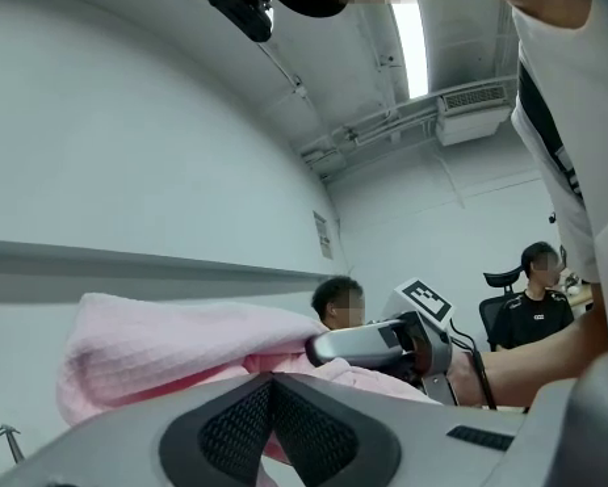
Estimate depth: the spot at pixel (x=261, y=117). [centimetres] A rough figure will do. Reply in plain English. Seen from the camera, the spot at pixel (x=261, y=117) lies at a depth of 190 centimetres.
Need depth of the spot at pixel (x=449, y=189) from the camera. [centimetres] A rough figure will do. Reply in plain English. Measured from the camera, the spot at pixel (x=449, y=189) is 241 centimetres away.
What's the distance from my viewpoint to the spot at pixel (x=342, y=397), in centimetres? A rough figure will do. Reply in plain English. The camera sees the spot at pixel (x=342, y=397) at a depth of 7 centimetres.
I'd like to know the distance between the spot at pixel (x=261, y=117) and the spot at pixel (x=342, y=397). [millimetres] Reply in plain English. A straight line from the spot at pixel (x=261, y=117) to the spot at pixel (x=342, y=397) would be 2334 millimetres long.
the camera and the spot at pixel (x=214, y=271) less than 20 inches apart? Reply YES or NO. NO
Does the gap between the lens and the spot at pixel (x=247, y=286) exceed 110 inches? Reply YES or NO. NO
